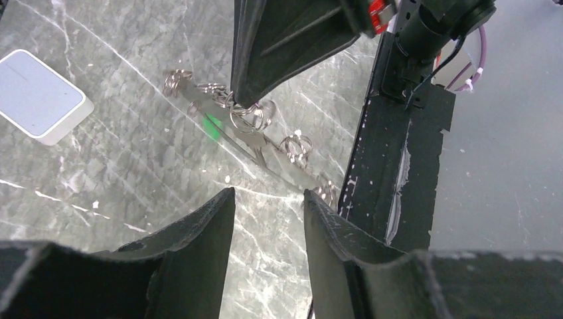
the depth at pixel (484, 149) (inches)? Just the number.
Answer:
15.7
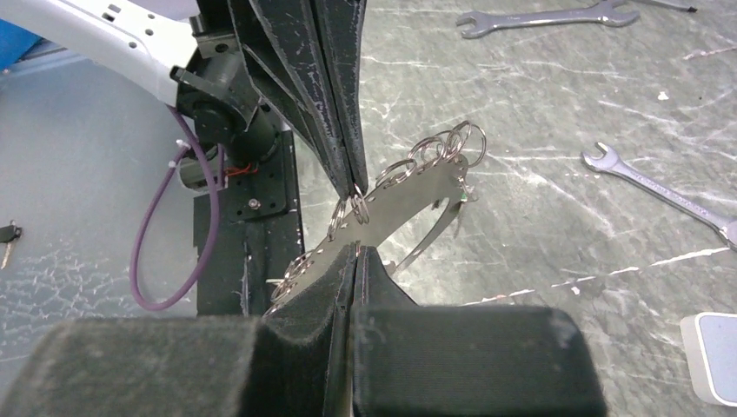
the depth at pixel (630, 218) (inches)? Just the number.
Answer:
14.7
